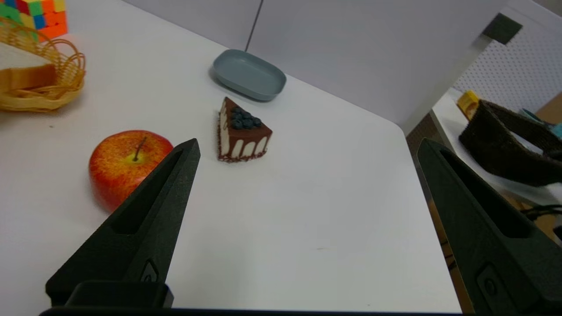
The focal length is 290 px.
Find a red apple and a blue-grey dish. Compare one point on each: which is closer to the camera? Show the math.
Red apple: pixel (124, 163), depth: about 24.5 cm
Blue-grey dish: pixel (249, 74), depth: about 56.0 cm
Comparison: 24.5 < 56.0
Closer to the camera: red apple
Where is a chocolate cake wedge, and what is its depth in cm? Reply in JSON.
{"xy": [240, 131], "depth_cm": 36.7}
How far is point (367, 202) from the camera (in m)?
0.437
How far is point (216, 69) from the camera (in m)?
0.507
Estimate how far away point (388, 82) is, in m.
0.617
